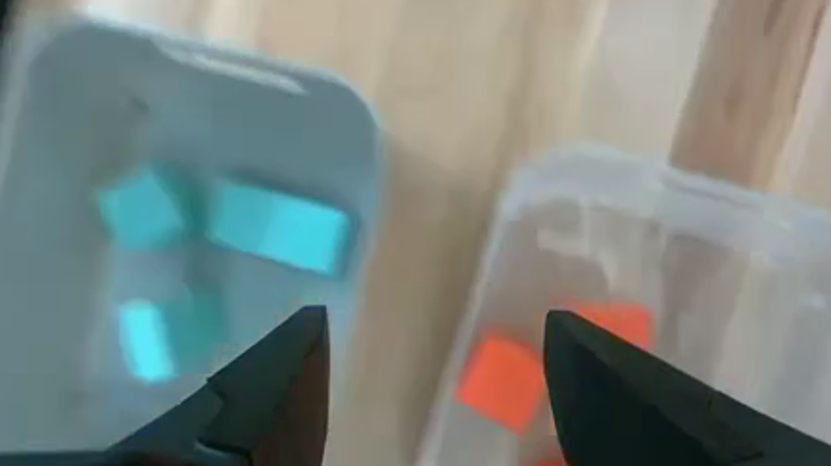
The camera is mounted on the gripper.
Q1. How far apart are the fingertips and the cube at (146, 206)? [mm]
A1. 200 millimetres

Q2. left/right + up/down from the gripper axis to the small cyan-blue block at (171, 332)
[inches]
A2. 3.9 inches left, 2.5 inches down

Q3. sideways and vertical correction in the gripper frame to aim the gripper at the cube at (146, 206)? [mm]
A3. 120 millimetres left, 25 millimetres down

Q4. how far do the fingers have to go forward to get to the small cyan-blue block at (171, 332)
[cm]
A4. 11.8 centimetres

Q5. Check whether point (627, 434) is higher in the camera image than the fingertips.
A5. no

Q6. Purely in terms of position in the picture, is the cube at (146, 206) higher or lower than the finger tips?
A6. higher

